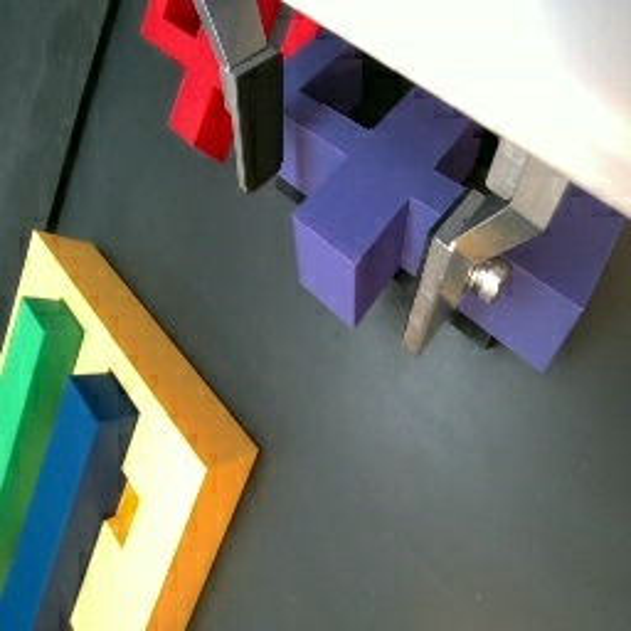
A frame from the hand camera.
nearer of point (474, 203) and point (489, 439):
point (474, 203)
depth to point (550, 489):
18.2 cm
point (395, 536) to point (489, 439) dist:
6.6 cm
